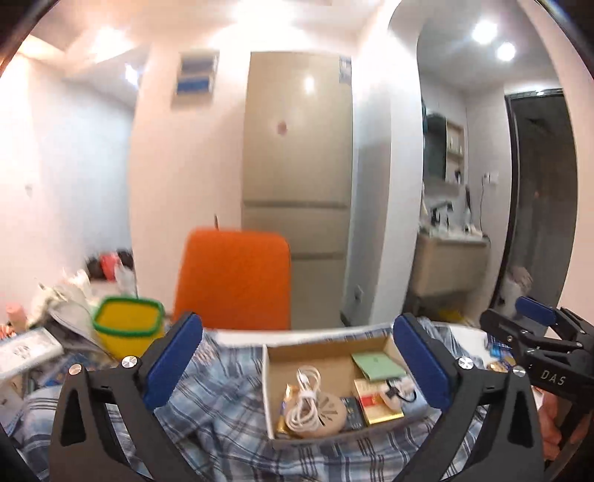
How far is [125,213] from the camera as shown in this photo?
2.60m

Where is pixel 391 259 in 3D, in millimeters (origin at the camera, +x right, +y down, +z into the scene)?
(552, 71, 1245)

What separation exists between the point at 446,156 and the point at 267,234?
177.2 cm

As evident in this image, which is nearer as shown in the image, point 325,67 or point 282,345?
point 282,345

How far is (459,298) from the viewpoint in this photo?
1.77 m

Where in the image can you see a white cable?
(306, 396)

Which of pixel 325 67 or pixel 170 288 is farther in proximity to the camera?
pixel 170 288

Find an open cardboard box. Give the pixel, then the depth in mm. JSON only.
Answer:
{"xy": [268, 389], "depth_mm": 281}

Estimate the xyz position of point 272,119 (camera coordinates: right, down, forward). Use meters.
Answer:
(-0.106, -0.571, 0.904)

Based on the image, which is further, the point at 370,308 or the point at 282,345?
the point at 370,308

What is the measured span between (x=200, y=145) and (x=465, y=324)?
2.60 metres

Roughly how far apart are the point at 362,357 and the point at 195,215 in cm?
140.6

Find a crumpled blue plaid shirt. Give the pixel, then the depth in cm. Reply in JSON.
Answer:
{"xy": [219, 415], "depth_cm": 23.8}

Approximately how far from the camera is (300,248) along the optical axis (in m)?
1.07

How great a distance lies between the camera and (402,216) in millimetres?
1190

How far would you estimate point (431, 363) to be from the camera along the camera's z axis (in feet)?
0.22

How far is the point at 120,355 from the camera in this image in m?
0.27

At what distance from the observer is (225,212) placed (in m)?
1.47

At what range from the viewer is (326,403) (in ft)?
0.81

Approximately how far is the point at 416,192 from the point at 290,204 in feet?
2.45
